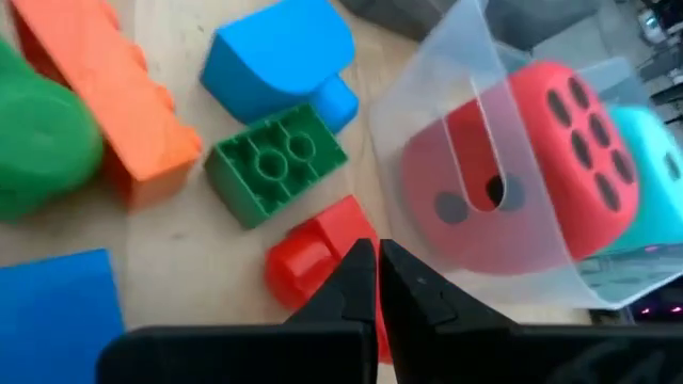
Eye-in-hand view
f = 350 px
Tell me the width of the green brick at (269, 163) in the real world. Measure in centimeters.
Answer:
Looks like 3.0 centimeters.
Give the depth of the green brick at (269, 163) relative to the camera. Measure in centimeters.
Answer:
Depth: 12.8 centimeters.
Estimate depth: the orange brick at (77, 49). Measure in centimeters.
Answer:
It's 9.3 centimeters away.
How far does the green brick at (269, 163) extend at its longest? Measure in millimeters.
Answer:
50 millimeters end to end.
